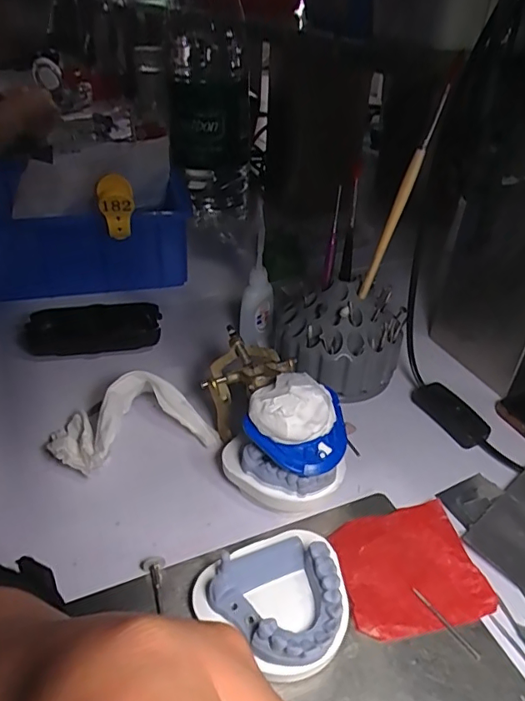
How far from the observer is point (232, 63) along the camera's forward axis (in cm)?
55.9

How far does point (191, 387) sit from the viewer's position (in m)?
0.42

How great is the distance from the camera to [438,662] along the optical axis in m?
0.26

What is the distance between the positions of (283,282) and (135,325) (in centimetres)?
16.6

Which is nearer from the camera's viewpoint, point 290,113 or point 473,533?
point 473,533

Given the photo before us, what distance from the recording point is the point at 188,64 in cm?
58.7

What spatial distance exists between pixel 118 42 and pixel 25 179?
136.1 cm

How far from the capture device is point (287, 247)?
55.7cm

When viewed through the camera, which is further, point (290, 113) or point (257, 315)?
point (290, 113)

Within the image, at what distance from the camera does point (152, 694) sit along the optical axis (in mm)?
98

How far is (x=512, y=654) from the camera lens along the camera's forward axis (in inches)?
10.34

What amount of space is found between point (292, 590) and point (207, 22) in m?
0.62

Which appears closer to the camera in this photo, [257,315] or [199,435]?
[199,435]

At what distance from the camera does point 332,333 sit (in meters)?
0.40

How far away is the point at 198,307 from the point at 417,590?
336mm

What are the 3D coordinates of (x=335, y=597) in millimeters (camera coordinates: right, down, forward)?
(36, 121, 251)

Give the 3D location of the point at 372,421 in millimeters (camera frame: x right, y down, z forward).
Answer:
(86, 56, 401)

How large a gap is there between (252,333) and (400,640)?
0.28 metres

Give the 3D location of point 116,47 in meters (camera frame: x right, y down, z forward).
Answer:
(-0.456, -0.946, 1.597)

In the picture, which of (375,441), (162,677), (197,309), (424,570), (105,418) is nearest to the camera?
(162,677)

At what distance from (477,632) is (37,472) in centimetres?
43.9

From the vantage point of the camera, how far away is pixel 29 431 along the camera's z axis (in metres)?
0.51

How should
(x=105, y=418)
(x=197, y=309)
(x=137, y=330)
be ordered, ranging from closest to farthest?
(x=105, y=418)
(x=137, y=330)
(x=197, y=309)
